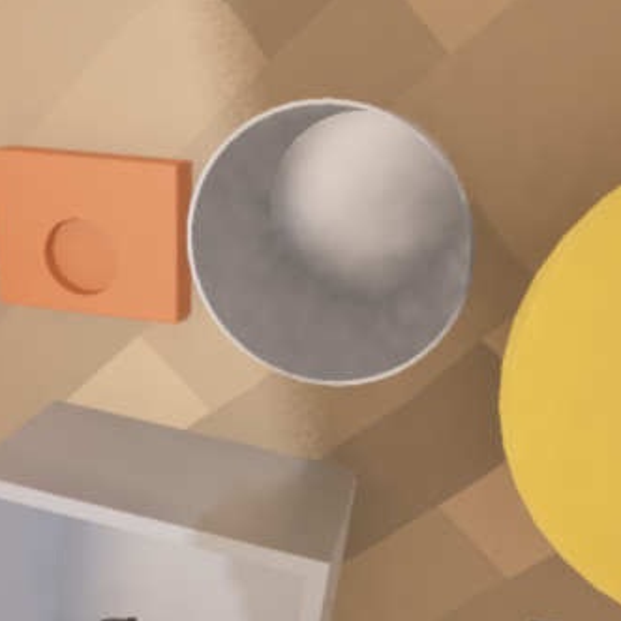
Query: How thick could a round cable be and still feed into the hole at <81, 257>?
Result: 3 cm.
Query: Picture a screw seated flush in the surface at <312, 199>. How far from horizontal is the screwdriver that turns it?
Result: 90 deg.
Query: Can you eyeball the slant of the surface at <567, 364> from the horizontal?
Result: 37 deg.
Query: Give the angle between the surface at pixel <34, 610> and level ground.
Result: 90 deg.
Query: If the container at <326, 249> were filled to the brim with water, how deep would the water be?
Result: 7 cm.
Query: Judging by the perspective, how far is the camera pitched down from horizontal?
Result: 68 deg.
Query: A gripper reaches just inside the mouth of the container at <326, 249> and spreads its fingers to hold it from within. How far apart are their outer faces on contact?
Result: 8 cm.
